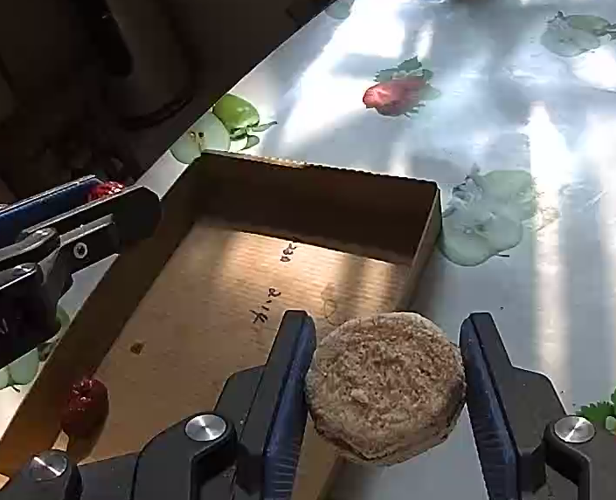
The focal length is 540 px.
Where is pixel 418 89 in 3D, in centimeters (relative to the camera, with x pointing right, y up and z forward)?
(9.6, 14.1, 44.9)

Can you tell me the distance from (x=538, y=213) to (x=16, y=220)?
0.985ft

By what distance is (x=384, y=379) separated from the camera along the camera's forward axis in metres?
0.100

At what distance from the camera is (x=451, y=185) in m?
0.367

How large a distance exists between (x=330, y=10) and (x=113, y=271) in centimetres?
38.2

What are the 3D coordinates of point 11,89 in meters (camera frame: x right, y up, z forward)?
(-1.108, 0.544, 1.692)

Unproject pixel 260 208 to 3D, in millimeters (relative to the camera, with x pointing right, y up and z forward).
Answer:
(-36, 31, 405)

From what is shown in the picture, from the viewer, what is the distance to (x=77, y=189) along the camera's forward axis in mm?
214

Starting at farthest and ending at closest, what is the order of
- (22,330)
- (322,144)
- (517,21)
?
(517,21) → (322,144) → (22,330)

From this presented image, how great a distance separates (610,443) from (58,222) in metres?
0.171

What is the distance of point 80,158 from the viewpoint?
177.8 centimetres

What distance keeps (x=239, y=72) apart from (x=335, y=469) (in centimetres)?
200.7

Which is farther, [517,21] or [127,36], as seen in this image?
[127,36]

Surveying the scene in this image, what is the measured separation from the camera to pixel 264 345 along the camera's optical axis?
326 millimetres

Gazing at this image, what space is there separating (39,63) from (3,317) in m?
1.971

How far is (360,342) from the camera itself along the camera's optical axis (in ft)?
0.341

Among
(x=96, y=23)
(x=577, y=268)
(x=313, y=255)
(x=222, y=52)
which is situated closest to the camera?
(x=577, y=268)

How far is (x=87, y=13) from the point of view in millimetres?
1671

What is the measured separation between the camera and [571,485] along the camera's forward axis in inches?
2.64

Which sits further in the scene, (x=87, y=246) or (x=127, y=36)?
(x=127, y=36)

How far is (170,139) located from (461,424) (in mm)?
1805

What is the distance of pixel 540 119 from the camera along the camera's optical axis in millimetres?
381
